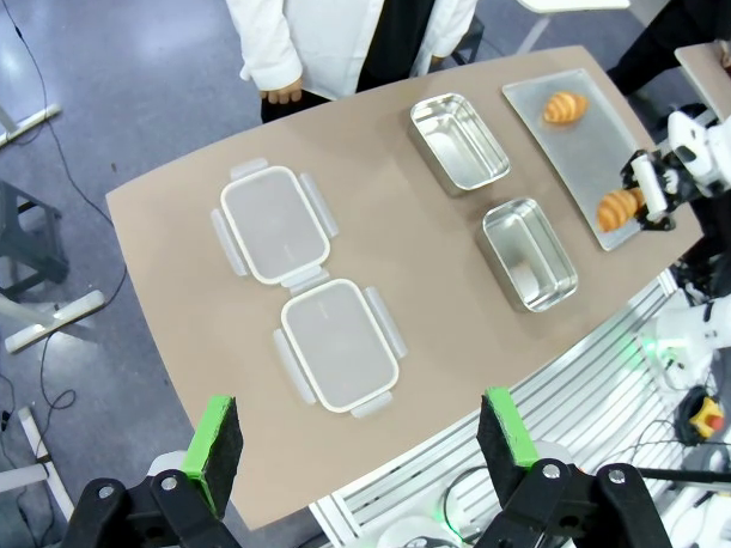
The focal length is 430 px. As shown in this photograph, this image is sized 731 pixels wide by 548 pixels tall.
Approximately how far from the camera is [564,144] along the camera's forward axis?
0.844 metres

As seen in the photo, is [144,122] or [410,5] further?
[144,122]

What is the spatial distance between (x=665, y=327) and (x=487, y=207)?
582 millimetres

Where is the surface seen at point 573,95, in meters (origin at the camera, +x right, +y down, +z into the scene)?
(0.463, -0.399, 0.834)

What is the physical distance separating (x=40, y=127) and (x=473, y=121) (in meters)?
1.940

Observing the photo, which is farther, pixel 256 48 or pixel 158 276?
pixel 256 48

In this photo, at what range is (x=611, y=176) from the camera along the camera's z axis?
0.848 meters

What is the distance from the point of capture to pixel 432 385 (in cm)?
65.7

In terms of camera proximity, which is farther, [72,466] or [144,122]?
[144,122]

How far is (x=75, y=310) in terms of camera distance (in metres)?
1.357

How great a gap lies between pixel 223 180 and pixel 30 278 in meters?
1.263

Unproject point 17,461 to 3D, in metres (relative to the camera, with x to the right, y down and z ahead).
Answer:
(-1.369, 0.729, 1.188)

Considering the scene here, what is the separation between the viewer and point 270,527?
1317mm

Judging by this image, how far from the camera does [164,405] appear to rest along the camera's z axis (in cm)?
137.8

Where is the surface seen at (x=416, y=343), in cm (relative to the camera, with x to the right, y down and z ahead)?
(8.1, 11.0, 67.2)

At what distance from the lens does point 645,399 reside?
872 mm

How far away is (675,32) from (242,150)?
205.4 centimetres

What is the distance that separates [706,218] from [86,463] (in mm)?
2950

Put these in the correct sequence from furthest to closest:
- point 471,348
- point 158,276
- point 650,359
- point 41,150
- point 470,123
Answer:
point 41,150 → point 650,359 → point 470,123 → point 471,348 → point 158,276

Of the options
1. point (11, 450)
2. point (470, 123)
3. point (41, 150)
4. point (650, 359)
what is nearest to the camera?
point (470, 123)

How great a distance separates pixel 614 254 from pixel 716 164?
37.6 centimetres

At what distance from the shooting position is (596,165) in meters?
0.846

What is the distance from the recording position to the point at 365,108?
0.775 m
